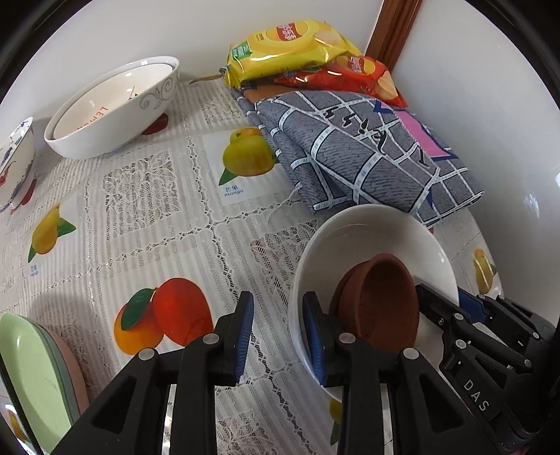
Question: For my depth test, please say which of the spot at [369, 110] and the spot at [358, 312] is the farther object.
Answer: the spot at [369, 110]

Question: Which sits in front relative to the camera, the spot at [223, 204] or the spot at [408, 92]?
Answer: the spot at [223, 204]

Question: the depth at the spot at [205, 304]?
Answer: about 145 mm

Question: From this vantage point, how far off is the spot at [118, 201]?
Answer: about 164 mm

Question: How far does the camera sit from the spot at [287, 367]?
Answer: about 135 mm

